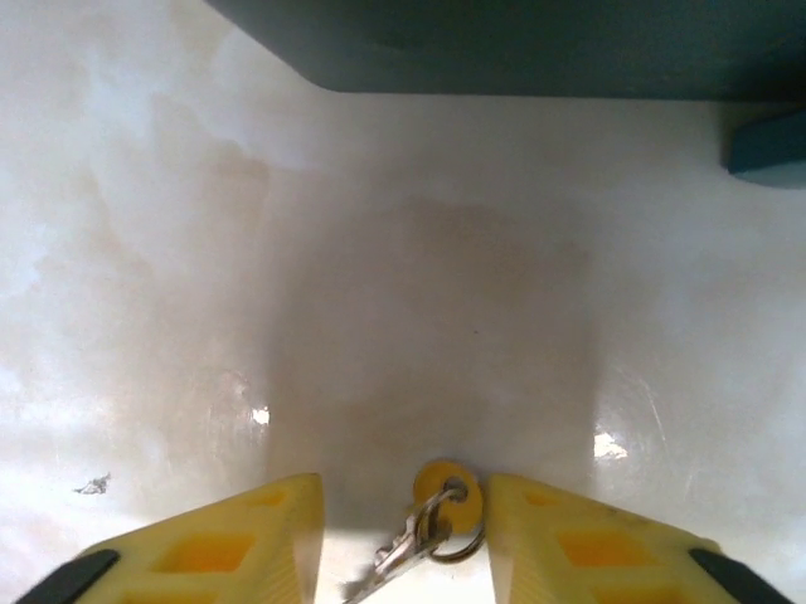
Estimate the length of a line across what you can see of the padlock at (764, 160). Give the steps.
Physical span ≈ 1.0 cm
Endpoints: (764, 118), (764, 185)
Span in the image = 185 − 118 = 67 px
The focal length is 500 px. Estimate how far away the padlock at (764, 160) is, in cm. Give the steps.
Depth = focal length × physical span / span in the image = 500 × 1.0 / 67 = 7.5 cm
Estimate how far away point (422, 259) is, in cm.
8.5
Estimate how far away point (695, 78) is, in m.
0.064
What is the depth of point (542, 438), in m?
0.092
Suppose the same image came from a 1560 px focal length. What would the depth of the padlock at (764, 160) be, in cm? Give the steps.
Depth = focal length × physical span / span in the image = 1560 × 1.0 / 67 = 23.3 cm
